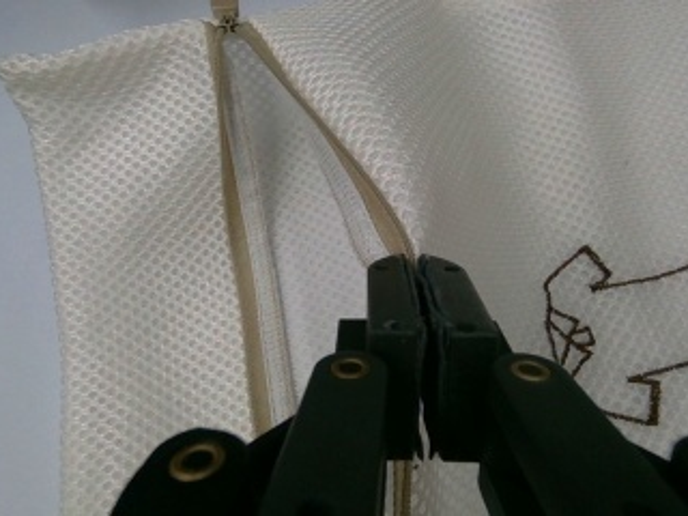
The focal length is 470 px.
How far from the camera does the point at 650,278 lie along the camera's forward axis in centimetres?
15.9

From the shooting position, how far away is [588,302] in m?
0.159

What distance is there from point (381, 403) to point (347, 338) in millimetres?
24

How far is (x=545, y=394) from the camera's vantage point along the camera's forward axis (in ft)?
0.204

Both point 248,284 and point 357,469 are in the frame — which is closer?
point 357,469

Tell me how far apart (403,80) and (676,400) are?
0.135m

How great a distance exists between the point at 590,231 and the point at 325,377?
136mm

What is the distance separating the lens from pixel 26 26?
250 mm

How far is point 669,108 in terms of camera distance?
0.180 metres

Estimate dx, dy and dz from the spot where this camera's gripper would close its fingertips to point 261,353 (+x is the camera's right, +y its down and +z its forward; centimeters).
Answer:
(-4.2, 2.7, 5.2)

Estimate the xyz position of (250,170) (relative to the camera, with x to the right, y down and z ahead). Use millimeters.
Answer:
(-35, -33, 179)

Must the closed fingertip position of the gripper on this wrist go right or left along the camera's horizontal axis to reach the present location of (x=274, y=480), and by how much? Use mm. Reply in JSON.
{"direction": "left", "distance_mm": 21}

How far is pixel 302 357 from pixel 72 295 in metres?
0.086

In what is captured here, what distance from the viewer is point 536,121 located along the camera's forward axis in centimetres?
17.3

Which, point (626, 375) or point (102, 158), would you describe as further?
point (102, 158)

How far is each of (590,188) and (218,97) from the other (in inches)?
5.56

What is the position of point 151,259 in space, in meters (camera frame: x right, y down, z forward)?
(-0.070, 0.000, 0.173)

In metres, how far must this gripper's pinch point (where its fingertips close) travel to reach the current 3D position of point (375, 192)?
0.030

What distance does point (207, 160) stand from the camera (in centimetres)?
17.4

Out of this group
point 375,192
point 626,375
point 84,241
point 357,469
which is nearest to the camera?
point 357,469

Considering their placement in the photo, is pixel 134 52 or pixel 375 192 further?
pixel 134 52

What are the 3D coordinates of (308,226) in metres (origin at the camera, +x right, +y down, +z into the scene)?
(-0.013, -0.012, 0.175)

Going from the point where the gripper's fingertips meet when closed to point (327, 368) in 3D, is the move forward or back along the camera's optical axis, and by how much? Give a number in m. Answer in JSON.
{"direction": "back", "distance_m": 0.041}

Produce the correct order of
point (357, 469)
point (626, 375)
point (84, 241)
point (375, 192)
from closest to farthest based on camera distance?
point (357, 469), point (375, 192), point (626, 375), point (84, 241)

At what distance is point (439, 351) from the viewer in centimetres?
7.6

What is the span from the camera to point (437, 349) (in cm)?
7.7

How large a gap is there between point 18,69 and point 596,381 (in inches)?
8.95
